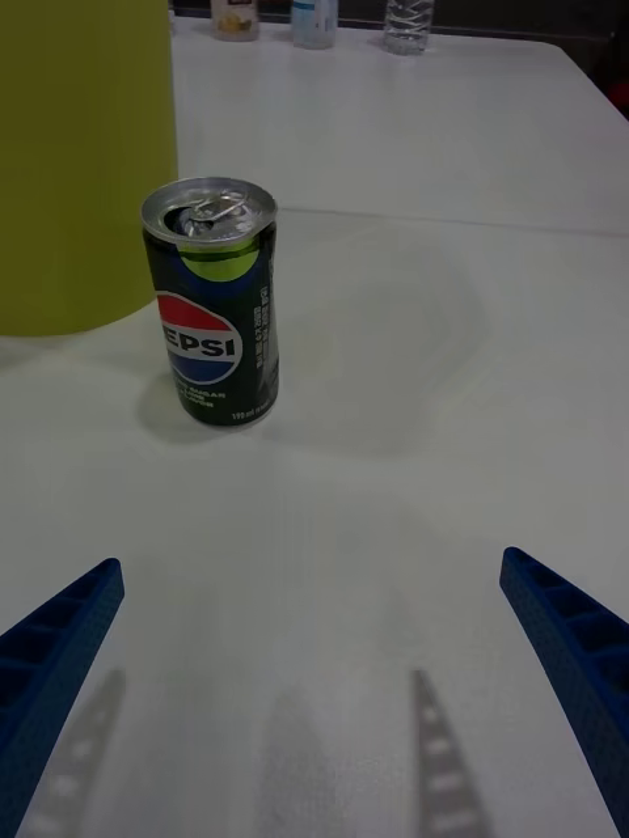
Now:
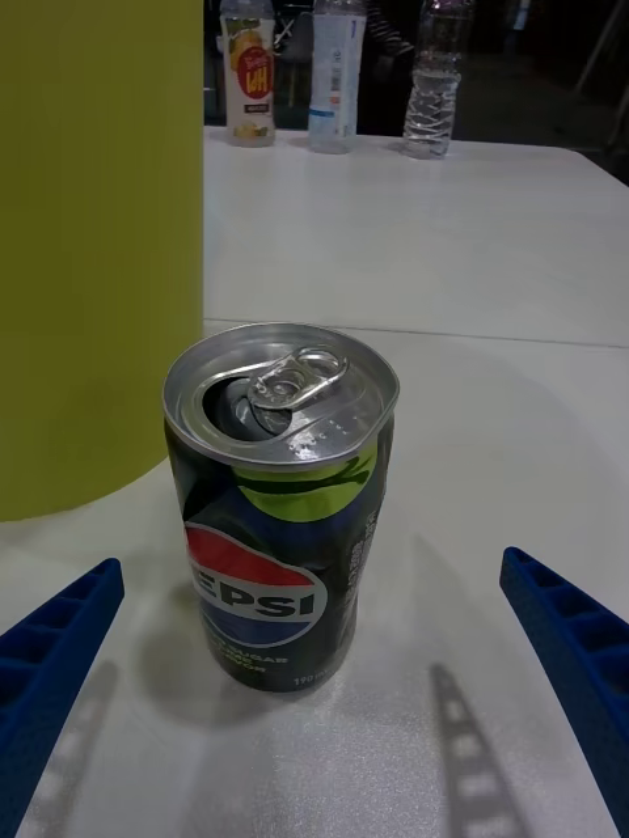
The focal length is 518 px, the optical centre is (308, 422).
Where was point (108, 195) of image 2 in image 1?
[103, 91]
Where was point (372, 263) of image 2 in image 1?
[333, 156]
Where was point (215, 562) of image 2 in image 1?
[175, 317]
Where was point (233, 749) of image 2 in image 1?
[194, 452]
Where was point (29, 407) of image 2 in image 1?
[57, 248]
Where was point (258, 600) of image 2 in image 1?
[201, 343]
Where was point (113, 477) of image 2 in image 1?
[116, 308]
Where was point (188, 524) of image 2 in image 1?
[158, 293]
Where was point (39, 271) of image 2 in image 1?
[61, 146]
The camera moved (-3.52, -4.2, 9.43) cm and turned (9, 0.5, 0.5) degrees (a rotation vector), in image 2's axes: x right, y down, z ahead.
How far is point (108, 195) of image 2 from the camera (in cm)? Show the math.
In image 1: (103, 91)
Lens distortion: too large to triangulate
Estimated depth ~ 16.1 cm
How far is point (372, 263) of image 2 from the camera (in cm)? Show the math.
In image 1: (333, 156)
Lens distortion: small
With the camera's turn undone = (333, 156) rotated by (-9, -0.5, -0.5) degrees = (325, 252)
Parallax in x = 325 - 372 = -47 px
Pixels from centre = 325 - 308 = 17 px
Depth = (focal length * move right - pixels from centre * move ahead) / parallax = (518 * (-3.52) - 17 * 9.43) / (-47) = (-1823.36 - 160.31) / (-47) = -1983.67 / (-47) = 42.2 cm
